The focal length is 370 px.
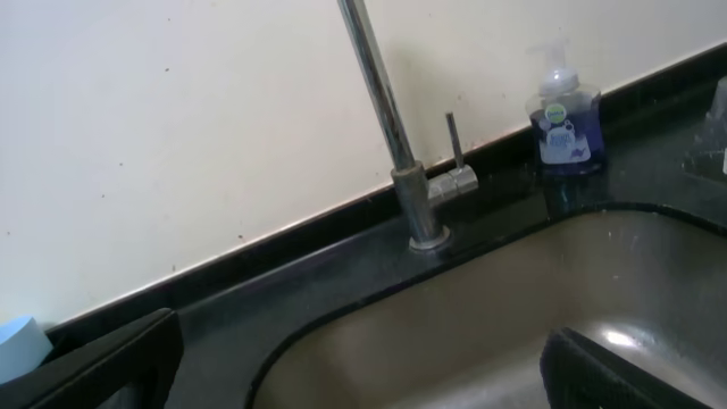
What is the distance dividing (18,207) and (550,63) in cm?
59.3

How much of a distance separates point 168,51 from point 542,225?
39.6cm

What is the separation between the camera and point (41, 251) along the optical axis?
41.8 cm

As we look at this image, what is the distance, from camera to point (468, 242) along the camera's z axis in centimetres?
35.1

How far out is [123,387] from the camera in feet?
0.25

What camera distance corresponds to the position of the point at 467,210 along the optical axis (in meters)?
0.39

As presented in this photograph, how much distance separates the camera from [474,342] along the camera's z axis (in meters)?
0.36

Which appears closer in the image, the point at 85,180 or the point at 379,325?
the point at 379,325

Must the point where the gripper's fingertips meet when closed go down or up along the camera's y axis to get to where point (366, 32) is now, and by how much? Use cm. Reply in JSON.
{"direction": "up", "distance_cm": 18.0}

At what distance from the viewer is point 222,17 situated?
360mm

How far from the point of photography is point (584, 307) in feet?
1.17

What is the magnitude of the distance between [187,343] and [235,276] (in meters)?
0.09

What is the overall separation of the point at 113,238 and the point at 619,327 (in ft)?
1.77

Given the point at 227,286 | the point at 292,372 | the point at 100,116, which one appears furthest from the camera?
the point at 227,286

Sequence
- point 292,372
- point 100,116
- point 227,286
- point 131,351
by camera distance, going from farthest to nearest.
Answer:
1. point 227,286
2. point 100,116
3. point 292,372
4. point 131,351

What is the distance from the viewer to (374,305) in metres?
0.34

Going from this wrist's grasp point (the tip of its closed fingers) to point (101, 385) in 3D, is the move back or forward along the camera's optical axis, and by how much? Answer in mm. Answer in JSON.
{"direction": "back", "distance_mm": 30}

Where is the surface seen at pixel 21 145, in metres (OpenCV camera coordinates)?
(-0.353, -0.065, 0.378)

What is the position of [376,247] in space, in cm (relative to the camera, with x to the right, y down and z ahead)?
(1.4, 4.1, 40.0)

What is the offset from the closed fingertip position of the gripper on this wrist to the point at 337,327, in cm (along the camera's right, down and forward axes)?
(-2.4, 8.0, 24.2)

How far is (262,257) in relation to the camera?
435 mm

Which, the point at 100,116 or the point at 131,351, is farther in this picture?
the point at 100,116

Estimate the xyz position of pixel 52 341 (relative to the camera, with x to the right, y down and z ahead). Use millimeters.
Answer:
(-374, 160, 442)

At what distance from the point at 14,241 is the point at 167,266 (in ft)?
0.53

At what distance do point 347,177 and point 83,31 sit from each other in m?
0.29

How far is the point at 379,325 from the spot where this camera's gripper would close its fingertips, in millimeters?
258
